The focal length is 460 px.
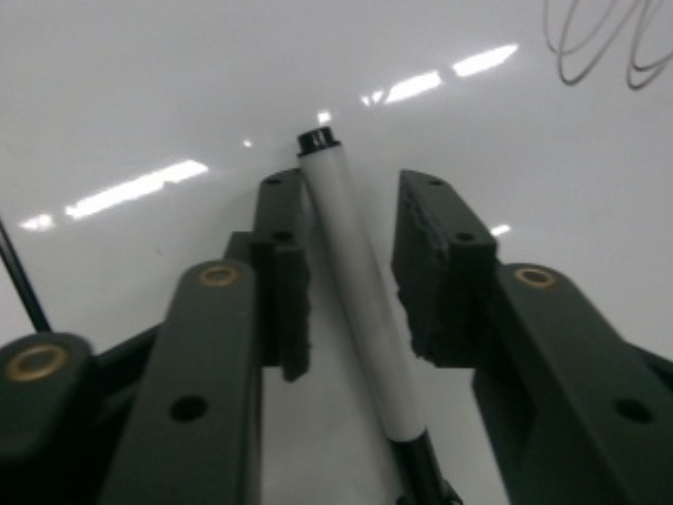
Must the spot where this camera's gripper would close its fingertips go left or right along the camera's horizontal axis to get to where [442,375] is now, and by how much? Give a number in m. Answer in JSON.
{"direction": "right", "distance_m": 0.026}

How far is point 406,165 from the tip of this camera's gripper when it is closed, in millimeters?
24

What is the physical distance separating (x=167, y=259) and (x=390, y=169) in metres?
0.057

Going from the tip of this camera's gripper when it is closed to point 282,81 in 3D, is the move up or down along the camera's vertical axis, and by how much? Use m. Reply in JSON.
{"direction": "up", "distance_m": 0.035}

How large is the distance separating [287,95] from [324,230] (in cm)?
3.5

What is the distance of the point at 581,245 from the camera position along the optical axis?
0.124 meters

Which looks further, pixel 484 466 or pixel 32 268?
pixel 484 466

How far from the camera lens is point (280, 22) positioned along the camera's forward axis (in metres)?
0.105

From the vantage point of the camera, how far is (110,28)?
0.097 metres

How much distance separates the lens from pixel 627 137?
125mm

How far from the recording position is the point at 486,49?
0.379ft

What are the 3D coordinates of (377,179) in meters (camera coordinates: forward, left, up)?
(0.112, -0.010, 0.018)

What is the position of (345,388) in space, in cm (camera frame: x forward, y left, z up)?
(11.4, -0.2, -3.4)

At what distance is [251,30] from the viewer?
0.103 metres

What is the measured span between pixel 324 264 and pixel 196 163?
37 mm

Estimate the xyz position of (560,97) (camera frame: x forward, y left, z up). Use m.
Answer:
(0.121, -0.058, 0.040)

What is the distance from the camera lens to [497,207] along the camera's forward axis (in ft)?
0.389

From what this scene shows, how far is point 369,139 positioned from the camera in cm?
11.1

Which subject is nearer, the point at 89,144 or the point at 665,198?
the point at 89,144

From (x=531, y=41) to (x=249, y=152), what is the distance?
78 millimetres

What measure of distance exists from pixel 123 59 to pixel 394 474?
0.391 feet

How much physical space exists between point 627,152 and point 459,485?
0.330 ft

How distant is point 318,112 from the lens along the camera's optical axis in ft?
0.354

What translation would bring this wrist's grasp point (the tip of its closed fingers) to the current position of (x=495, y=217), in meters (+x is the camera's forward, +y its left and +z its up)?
(0.011, -0.039, 0.004)

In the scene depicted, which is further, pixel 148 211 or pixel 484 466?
pixel 484 466
